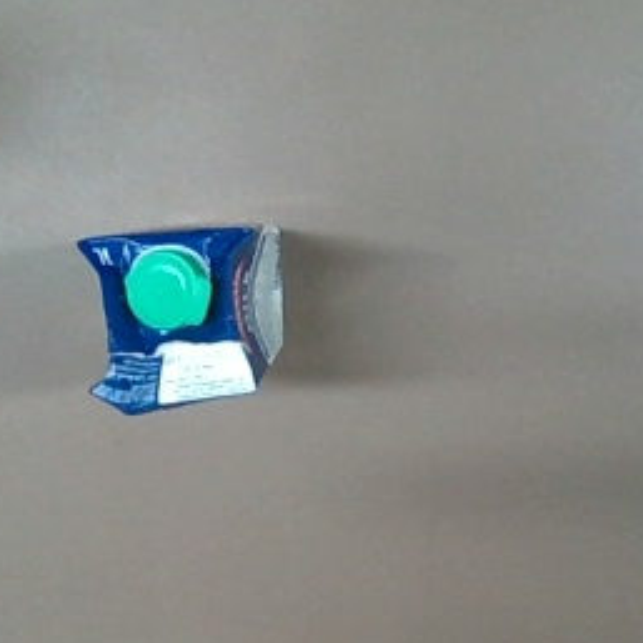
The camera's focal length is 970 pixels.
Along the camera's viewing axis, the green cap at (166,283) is 37cm out.
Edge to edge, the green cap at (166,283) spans 3cm.
